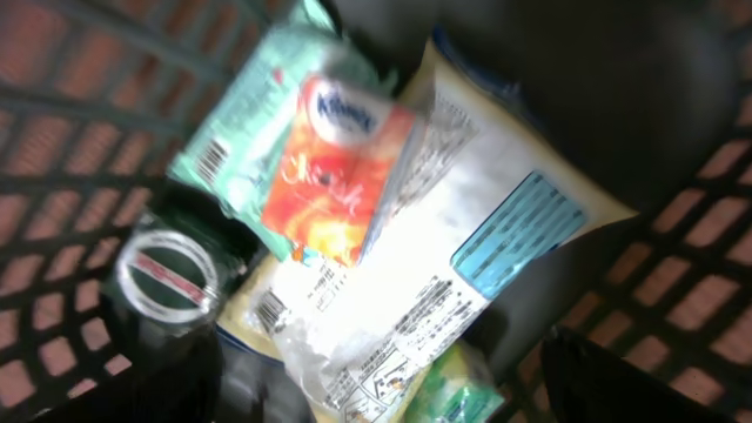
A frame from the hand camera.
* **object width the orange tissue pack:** 53 mm
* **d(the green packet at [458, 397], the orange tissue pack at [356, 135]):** 145 mm
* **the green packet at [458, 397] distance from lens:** 199 mm
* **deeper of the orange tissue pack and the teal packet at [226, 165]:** the teal packet
